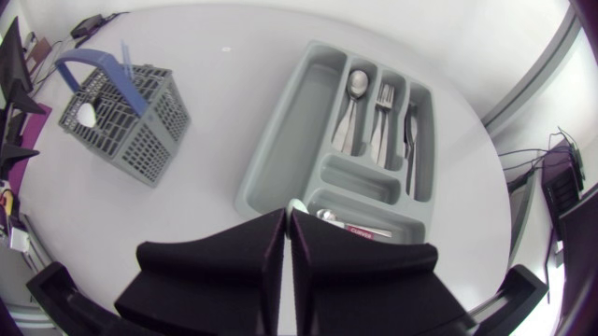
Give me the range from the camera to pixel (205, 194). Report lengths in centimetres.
Approximately 29.7 cm.

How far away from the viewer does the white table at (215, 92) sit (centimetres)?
Approximately 38.2 cm.

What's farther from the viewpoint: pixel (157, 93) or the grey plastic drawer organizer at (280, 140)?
The grey plastic drawer organizer at (280, 140).

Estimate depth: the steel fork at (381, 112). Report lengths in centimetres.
Approximately 38.3 cm.

